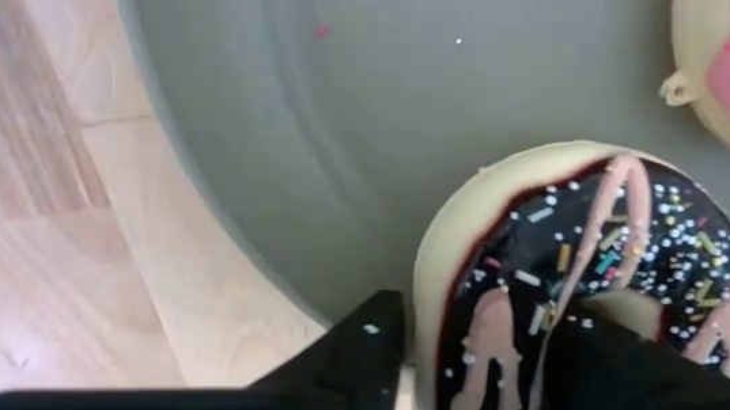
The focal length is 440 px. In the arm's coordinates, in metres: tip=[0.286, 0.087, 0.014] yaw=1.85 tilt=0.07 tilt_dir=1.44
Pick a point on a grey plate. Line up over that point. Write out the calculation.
Grey plate: pixel (335, 128)
Where the gripper would land: (466, 298)
Offset right in the picture ≈ -0.030 m
Offset up in the picture ≈ 0.041 m
Picture right, in the arm's axes = (cos(yaw), sin(yaw)) = (cos(1.85), sin(1.85)) = (-0.276, 0.961)
Picture up, in the arm's axes = (-sin(yaw), cos(yaw)) = (-0.961, -0.276)
Move = offset right × picture right + offset up × picture up = -0.030 × (-0.276, 0.961) + 0.041 × (-0.961, -0.276) = (-0.031, -0.040) m
New position = tip + move = (0.286, 0.087) + (-0.031, -0.040) = (0.255, 0.047) m
Distance to move = √((-0.031)² + (-0.040)²) = 0.051 m
Lined up before moving (within 0.02 m)? 0.051 ≥ 0.02, so no
